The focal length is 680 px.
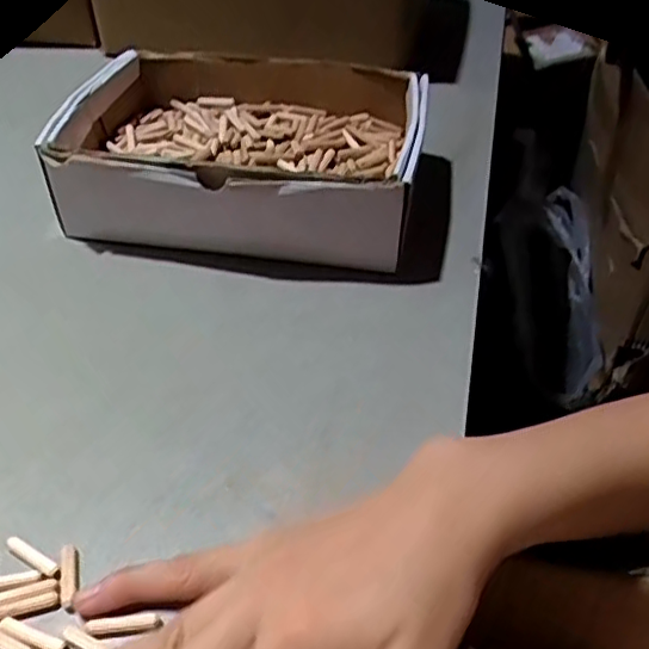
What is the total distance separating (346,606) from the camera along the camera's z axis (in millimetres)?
232

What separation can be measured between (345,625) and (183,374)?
0.636 feet

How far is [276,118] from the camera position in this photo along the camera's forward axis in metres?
0.56

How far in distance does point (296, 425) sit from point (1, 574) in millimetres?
152

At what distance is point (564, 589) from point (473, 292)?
19.1 cm

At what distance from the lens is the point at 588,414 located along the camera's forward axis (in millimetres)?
343

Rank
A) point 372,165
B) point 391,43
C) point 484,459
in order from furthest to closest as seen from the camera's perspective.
point 391,43
point 372,165
point 484,459

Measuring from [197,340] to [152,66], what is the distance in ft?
0.94

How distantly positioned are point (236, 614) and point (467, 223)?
365 millimetres

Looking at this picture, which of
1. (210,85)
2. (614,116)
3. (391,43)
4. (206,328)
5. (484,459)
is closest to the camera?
(484,459)

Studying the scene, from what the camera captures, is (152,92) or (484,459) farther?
(152,92)

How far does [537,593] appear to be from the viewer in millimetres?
366

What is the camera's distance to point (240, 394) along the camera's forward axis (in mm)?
375

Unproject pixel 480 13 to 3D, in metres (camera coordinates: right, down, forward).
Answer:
(0.215, -0.429, 0.943)

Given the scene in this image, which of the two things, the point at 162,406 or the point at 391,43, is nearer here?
the point at 162,406

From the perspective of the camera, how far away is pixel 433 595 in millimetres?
245

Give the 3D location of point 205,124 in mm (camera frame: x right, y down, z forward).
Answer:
(-93, -157, 538)

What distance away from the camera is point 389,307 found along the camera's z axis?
1.409ft

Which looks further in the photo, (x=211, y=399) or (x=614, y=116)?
(x=614, y=116)

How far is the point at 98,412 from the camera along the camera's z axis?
364 millimetres

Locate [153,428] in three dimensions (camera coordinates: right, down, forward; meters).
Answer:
(-0.089, 0.054, 0.355)

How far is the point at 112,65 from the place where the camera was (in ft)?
1.77

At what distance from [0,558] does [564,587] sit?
0.909ft
